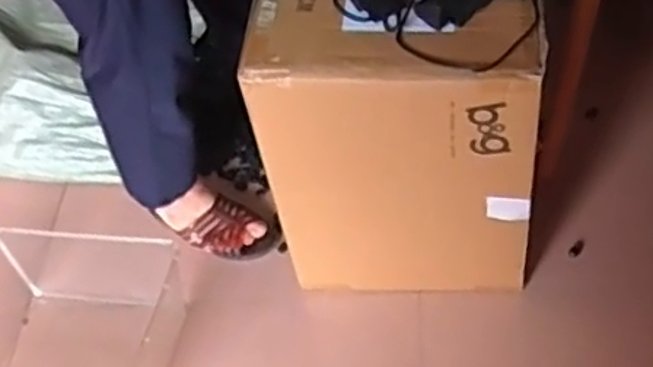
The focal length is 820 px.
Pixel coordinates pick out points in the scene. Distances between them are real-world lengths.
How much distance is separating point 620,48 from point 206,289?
2.614ft

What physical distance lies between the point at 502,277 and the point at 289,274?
0.320m

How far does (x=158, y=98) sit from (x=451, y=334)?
1.700 feet

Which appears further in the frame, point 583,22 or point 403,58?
point 583,22

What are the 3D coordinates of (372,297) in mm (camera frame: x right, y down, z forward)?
(69, 171, 1234)

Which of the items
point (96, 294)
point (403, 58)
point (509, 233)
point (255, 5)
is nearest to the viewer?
point (403, 58)

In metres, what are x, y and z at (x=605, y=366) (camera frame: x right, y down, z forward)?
(0.390, 0.256, 1.132)

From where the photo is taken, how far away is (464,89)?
86.8 cm

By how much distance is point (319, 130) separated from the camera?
971mm

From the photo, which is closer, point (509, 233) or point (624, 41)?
point (509, 233)

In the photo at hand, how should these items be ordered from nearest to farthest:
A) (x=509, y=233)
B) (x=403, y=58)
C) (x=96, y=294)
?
1. (x=403, y=58)
2. (x=509, y=233)
3. (x=96, y=294)

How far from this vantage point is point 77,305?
1.335m

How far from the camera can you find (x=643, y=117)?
4.441 ft

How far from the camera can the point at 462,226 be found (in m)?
1.096

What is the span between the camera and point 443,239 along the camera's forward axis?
1135mm

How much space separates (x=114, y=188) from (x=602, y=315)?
81.8 centimetres

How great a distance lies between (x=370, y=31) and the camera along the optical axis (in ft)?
2.969

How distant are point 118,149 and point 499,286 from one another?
57.1 cm

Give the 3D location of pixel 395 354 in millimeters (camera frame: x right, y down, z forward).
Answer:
(98, 241, 1166)

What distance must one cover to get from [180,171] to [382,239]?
0.302 metres

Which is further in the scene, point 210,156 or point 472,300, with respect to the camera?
point 210,156

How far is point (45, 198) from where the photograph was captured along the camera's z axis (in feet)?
4.811

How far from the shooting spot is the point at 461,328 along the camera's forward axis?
1.172 metres
